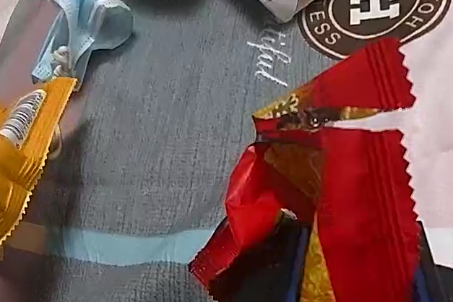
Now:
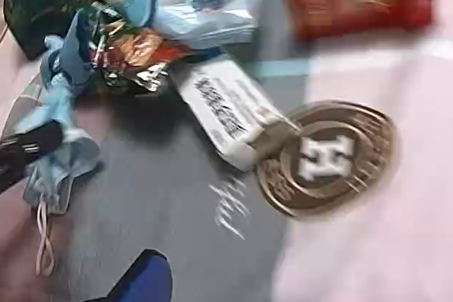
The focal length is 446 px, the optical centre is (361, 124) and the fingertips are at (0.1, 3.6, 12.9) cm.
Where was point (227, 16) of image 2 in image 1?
out of view
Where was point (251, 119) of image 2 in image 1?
out of view
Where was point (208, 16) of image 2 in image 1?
out of view
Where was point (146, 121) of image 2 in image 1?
out of view
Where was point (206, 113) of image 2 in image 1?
out of view
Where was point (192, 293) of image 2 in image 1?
[232, 150]
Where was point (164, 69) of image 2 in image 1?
out of view
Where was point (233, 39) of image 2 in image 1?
out of view
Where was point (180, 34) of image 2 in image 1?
out of view
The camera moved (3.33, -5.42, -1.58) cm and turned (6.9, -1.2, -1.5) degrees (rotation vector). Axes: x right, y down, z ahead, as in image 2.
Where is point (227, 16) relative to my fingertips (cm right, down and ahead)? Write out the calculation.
Match in image 1: out of view, so can't triangulate
Estimated depth ~ 27.0 cm
Right of the camera ~ -8.6 cm
Down from the camera ~ -6.9 cm
Offset = (right, down, depth) - fingertips = (-8.6, -6.9, 27.0) - (0.1, 3.6, 12.9) = (-8.7, -10.5, 14.1) cm
Between the fingers? no
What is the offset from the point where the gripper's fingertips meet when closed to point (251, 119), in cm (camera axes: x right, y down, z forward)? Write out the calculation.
Match in image 1: out of view, so can't triangulate
Estimated depth ~ 24.6 cm
Right of the camera ~ -6.2 cm
Down from the camera ~ -0.2 cm
Offset = (right, down, depth) - fingertips = (-6.2, -0.2, 24.6) - (0.1, 3.6, 12.9) = (-6.3, -3.8, 11.7) cm
Between the fingers? no
